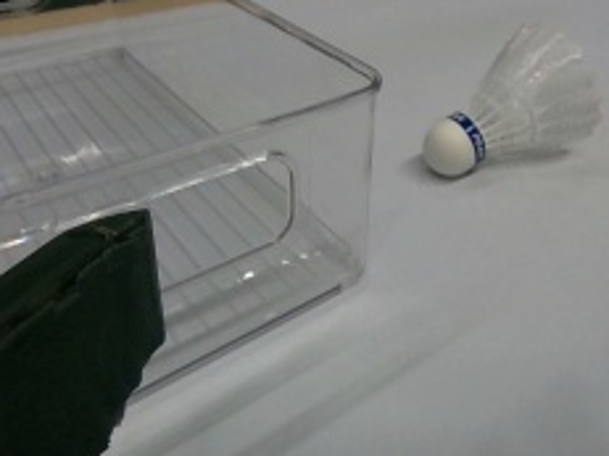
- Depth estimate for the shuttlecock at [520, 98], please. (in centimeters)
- 24.8cm
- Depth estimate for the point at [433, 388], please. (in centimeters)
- 17.4cm
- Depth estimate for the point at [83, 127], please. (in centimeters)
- 30.2cm
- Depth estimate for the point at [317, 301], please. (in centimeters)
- 20.4cm
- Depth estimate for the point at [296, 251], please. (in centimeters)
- 18.5cm
